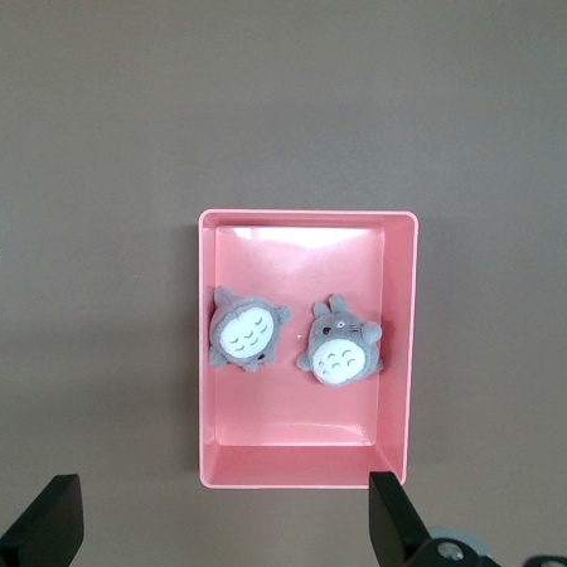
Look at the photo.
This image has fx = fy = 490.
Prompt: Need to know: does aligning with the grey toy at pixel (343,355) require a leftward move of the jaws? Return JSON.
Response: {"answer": false}

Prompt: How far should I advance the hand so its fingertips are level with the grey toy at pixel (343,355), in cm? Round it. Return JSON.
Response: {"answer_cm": 41}

